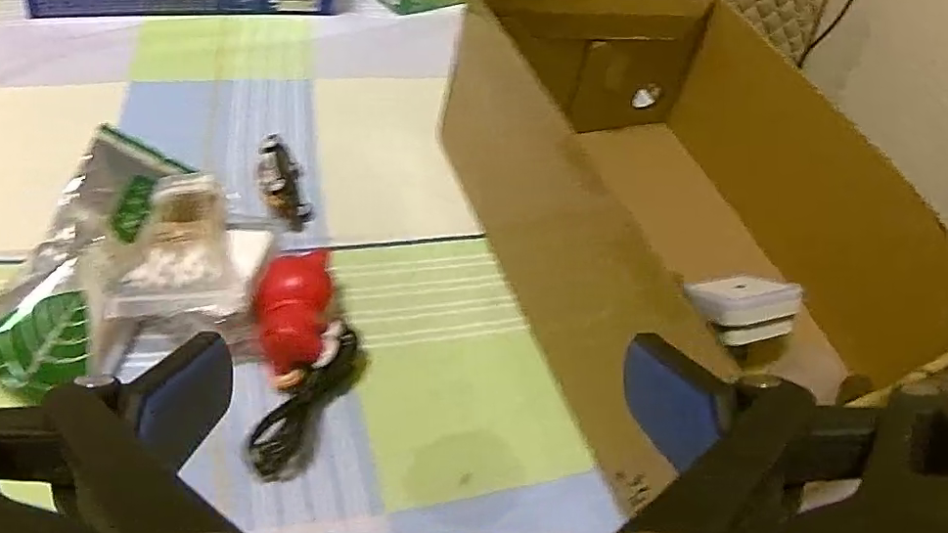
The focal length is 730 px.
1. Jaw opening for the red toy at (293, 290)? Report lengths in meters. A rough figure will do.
about 0.04 m
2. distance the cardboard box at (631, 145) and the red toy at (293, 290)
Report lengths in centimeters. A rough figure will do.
about 33 cm
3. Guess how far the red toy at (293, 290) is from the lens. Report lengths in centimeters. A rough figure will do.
about 37 cm
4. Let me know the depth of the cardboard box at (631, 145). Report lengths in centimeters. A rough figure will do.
about 58 cm
